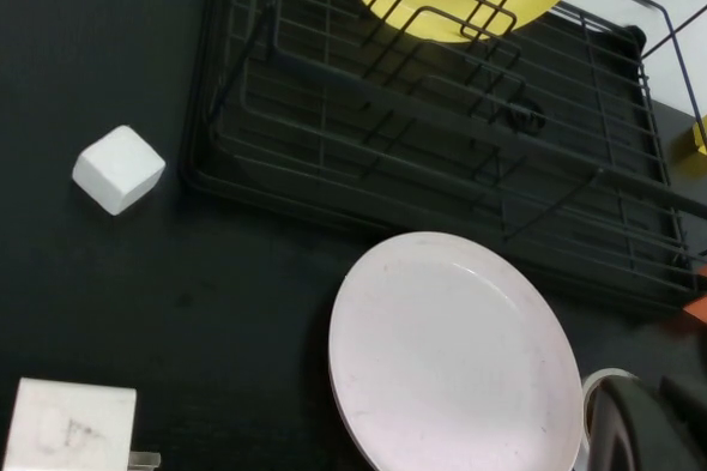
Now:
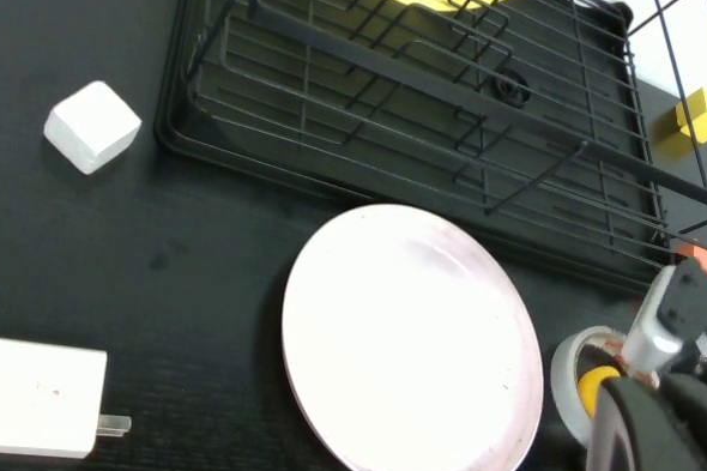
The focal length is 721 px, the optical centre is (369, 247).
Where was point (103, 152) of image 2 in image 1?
[130, 193]
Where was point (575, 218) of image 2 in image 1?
[595, 242]
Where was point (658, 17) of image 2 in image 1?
[671, 39]
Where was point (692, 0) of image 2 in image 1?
[704, 21]
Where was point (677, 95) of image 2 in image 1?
[693, 115]
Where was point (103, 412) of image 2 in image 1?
[134, 449]
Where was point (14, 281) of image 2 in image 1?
[47, 322]
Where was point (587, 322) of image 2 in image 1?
[610, 352]
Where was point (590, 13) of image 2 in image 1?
[602, 38]
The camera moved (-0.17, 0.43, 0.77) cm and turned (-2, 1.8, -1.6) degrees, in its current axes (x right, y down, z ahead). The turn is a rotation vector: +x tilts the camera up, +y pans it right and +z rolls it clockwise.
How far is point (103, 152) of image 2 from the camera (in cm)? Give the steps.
Match in image 1: (130, 193)
Lens distortion: small
Without the rotation = (130, 193) rotated by (2, -1.8, 1.6) degrees = (106, 160)
Disparity in y = 160 − 152 = 8 px, too small to triangulate
Depth ≈ 41.6 cm
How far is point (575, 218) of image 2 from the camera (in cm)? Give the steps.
Match in image 1: (595, 242)
Lens distortion: small
Without the rotation = (595, 242) rotated by (2, -1.8, 1.6) degrees = (571, 223)
Disparity in y = 223 − 218 = 5 px, too small to triangulate
Depth ≈ 61.6 cm
